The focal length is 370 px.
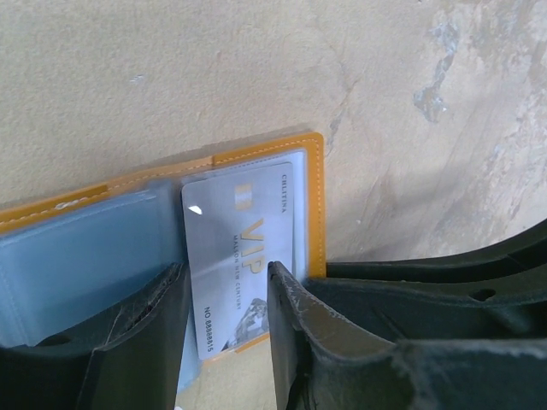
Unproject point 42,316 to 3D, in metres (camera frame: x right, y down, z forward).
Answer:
(-0.079, 0.038, 0.118)

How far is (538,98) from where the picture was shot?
0.329m

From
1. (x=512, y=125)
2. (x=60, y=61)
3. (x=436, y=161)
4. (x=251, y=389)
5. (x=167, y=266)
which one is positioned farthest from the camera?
(x=512, y=125)

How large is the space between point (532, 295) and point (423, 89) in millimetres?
134

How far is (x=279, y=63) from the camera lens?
15.9cm

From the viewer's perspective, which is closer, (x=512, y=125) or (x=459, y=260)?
(x=459, y=260)

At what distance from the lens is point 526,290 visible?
144mm

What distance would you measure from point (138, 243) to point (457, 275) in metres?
0.149

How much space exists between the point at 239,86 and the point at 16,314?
0.116 m

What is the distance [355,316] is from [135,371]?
12.7 cm

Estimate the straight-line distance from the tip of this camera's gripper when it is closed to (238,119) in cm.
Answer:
6.3

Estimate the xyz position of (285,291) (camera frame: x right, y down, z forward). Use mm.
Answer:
(3, 25, 108)

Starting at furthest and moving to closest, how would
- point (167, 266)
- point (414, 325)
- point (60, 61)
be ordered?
point (414, 325), point (167, 266), point (60, 61)

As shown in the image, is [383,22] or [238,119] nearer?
[238,119]

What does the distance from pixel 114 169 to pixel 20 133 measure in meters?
0.031

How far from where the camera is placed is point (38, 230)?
0.112 m

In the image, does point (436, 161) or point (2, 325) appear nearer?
point (2, 325)

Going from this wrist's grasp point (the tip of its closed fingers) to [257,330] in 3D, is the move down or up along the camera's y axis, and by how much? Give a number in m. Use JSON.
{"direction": "down", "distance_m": 0.036}

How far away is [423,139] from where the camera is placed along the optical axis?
0.793 feet

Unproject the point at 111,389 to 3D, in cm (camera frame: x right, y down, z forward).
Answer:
(-2.7, 3.1, 5.9)

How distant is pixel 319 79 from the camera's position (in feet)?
0.573

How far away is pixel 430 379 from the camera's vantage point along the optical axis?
3.2 centimetres

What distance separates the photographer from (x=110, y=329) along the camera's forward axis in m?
0.076

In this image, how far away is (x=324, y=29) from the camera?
0.554 ft

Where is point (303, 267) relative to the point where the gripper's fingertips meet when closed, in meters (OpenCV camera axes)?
(0.034, 0.006, 0.045)

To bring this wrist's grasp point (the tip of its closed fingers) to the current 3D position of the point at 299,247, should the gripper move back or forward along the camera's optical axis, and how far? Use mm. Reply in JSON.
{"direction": "forward", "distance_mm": 38}

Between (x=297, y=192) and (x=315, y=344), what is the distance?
0.111 m
